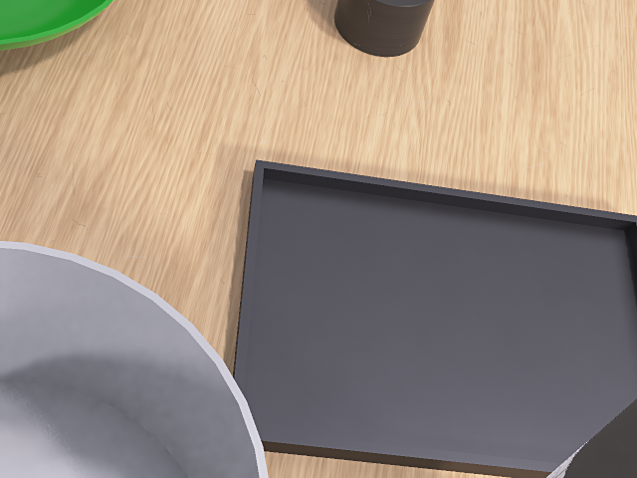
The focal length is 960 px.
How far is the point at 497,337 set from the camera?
0.50m

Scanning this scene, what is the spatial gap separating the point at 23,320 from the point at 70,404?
0.06m

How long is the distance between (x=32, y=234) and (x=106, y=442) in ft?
0.39

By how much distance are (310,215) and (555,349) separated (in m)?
0.15

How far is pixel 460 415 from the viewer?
0.47 meters

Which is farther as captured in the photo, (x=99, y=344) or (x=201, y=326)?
(x=201, y=326)

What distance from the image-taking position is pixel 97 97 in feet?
1.76

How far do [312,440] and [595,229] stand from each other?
0.719 feet

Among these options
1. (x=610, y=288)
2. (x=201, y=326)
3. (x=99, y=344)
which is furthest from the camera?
(x=610, y=288)

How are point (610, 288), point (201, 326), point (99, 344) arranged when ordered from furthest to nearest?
1. point (610, 288)
2. point (201, 326)
3. point (99, 344)

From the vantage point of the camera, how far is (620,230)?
551 millimetres

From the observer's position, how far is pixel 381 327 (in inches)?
19.20

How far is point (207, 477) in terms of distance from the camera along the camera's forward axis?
15.70 inches

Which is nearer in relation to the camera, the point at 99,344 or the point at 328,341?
the point at 99,344

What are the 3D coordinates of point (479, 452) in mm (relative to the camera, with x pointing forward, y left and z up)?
(460, -77, -103)

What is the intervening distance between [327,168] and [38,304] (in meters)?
0.21

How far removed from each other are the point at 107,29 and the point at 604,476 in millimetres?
411

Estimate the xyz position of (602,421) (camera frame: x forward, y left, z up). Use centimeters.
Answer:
(48.1, -14.3, -9.2)

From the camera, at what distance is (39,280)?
0.36 meters

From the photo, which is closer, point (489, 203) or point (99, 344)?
point (99, 344)

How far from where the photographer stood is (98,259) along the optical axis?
482mm

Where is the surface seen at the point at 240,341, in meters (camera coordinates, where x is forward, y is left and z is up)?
(0.458, 0.037, -0.049)

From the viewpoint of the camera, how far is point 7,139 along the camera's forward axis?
51.1 centimetres
